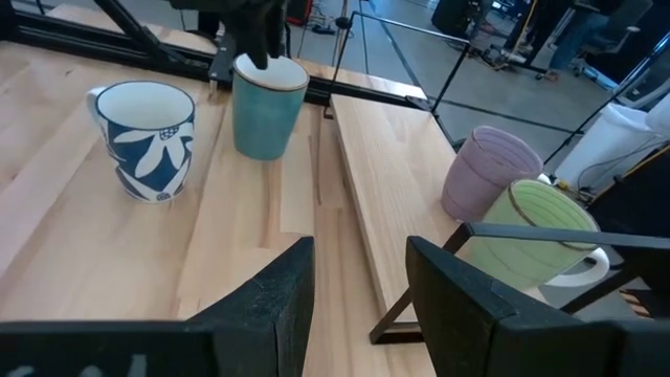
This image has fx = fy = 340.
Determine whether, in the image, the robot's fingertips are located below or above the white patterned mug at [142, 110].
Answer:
Below.
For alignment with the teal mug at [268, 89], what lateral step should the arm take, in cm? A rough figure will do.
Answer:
8 cm left.
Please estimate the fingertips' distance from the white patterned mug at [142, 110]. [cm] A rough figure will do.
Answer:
34 cm.
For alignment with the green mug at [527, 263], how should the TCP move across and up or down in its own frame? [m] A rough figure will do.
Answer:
0.16 m right, then 0.11 m down.
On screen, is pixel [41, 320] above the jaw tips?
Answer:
No.
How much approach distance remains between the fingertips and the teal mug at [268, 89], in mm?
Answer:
308 mm.
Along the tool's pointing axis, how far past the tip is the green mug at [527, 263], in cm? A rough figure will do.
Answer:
17 cm.
